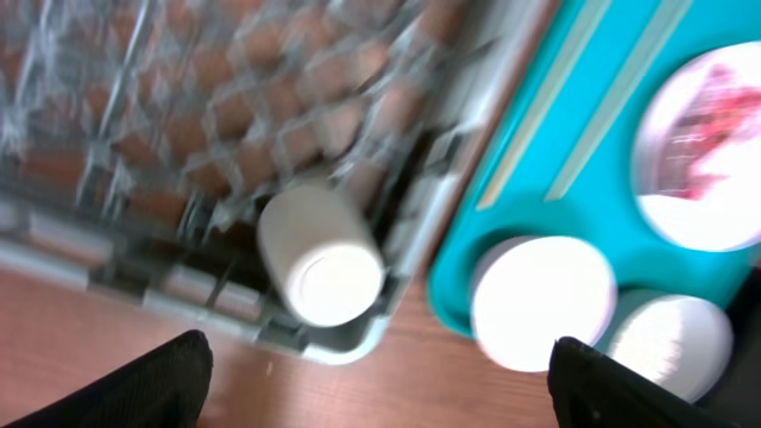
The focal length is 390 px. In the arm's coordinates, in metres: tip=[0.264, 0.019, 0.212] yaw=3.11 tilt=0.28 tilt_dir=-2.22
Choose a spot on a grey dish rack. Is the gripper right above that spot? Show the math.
Grey dish rack: pixel (140, 177)
Spot straight below the gripper: (341, 217)
Offset right in the picture ≈ -0.139 m
Offset up in the picture ≈ 0.016 m
Picture right, in the arm's axes = (cos(yaw), sin(yaw)) = (cos(3.11), sin(3.11)) = (-1.000, 0.032)
Picture up, in the arm's axes = (-sin(yaw), cos(yaw)) = (-0.032, -1.000)
Move = offset right * picture right + offset up * picture up = -0.139 * (-1.000, 0.032) + 0.016 * (-0.032, -1.000) = (0.138, -0.020) m
Goal = tip + move = (0.264, 0.019) + (0.138, -0.020) = (0.402, -0.001) m
Length of the move = sqrt(0.138^2 + (-0.020)^2) = 0.139 m
Lined up (within 0.02 m)? 0.139 >= 0.02, so no
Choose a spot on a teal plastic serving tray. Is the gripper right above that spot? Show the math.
Teal plastic serving tray: pixel (596, 215)
Spot straight below the gripper: (341, 217)
Offset right in the picture ≈ 0.240 m
Offset up in the picture ≈ -0.025 m
Picture right, in the arm's axes = (cos(yaw), sin(yaw)) = (cos(3.11), sin(3.11)) = (-1.000, 0.032)
Picture up, in the arm's axes = (-sin(yaw), cos(yaw)) = (-0.032, -1.000)
Move = offset right * picture right + offset up * picture up = 0.240 * (-1.000, 0.032) + (-0.025) * (-0.032, -1.000) = (-0.239, 0.033) m
Goal = tip + move = (0.264, 0.019) + (-0.239, 0.033) = (0.025, 0.052) m
Length of the move = sqrt((-0.239)^2 + 0.033^2) = 0.241 m
Lined up (within 0.02 m)? 0.241 >= 0.02, so no
